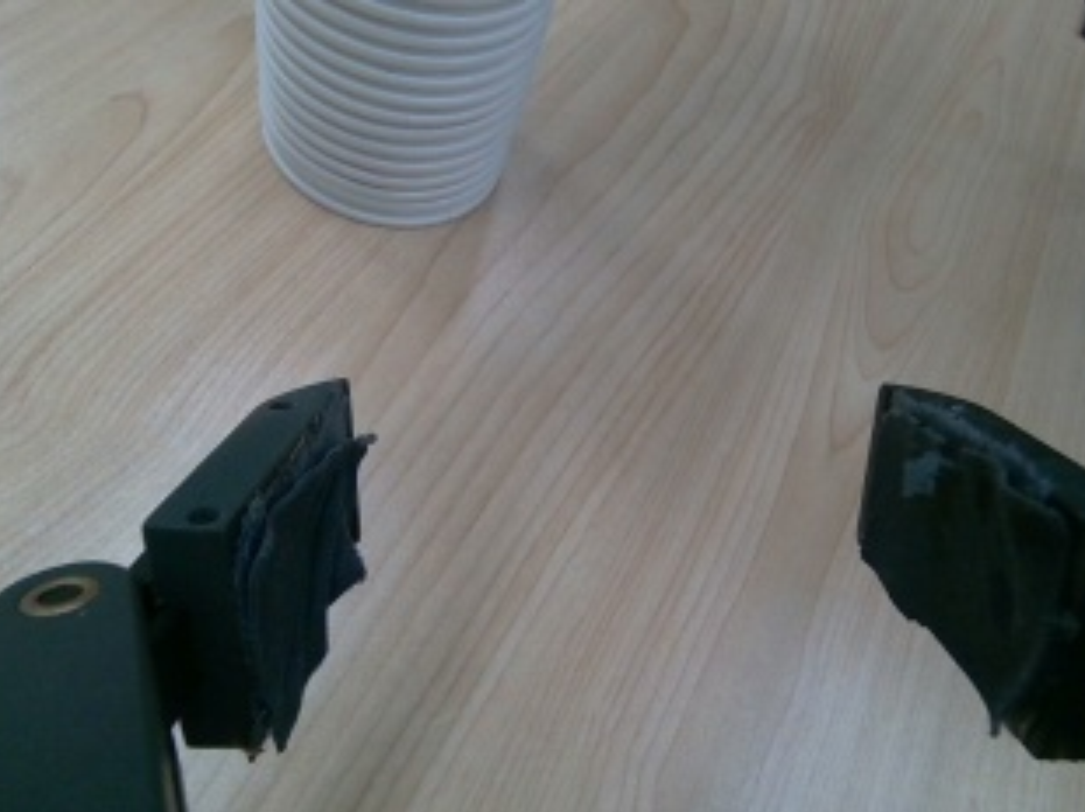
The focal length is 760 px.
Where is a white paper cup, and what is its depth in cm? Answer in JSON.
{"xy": [393, 82], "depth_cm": 17.4}
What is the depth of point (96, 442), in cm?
16.9
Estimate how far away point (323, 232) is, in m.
0.21
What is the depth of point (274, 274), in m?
0.20
